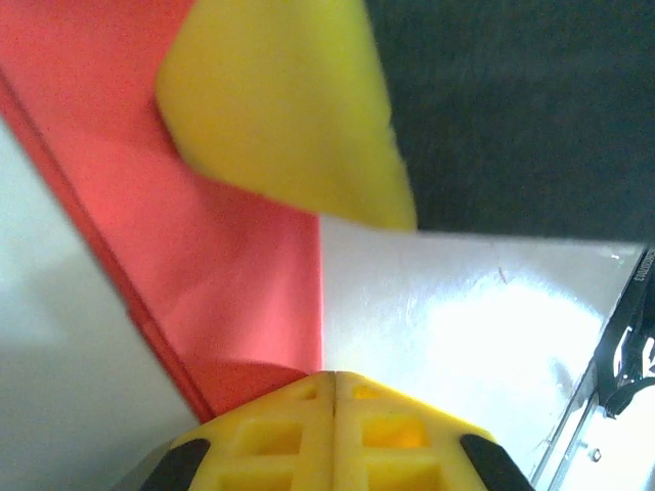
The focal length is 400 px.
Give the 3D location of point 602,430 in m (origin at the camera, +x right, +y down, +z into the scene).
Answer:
(0.198, 0.133, 0.287)

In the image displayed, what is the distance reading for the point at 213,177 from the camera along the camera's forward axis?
58 mm

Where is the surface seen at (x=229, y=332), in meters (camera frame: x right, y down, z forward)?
(-0.019, 0.017, 0.077)

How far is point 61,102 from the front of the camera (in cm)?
5.5

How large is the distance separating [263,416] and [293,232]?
3.6 cm

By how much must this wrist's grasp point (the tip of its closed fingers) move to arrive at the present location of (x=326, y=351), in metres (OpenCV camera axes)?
(-0.002, -0.010, 0.002)

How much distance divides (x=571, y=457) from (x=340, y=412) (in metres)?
0.248

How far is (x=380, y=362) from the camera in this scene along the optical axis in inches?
4.31

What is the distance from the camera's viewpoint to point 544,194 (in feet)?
0.127

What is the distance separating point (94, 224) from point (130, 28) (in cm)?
3.0

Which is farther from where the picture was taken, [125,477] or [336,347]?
[336,347]

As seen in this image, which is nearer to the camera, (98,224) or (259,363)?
(98,224)

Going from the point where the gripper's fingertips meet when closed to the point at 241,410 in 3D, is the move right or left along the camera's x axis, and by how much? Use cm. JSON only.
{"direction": "left", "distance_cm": 1.8}

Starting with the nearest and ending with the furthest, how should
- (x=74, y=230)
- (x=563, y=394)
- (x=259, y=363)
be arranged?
(x=74, y=230)
(x=259, y=363)
(x=563, y=394)

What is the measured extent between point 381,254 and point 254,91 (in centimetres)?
6.7

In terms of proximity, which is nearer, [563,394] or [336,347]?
[336,347]

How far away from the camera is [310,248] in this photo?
0.088m

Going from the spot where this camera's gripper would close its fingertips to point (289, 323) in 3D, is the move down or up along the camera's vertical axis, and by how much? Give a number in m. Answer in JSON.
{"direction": "up", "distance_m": 0.018}

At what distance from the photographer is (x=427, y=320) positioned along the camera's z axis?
0.122 metres

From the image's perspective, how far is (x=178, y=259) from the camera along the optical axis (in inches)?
2.70

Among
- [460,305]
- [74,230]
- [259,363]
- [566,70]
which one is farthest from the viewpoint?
[460,305]

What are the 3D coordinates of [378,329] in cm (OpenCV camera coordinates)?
(1.3, 2.3, 10.7)

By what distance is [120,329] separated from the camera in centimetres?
6.4

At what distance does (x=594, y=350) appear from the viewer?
0.251 metres

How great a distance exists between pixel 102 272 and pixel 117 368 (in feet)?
0.053

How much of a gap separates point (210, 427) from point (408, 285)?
0.065 metres

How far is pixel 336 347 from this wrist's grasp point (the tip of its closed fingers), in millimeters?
11
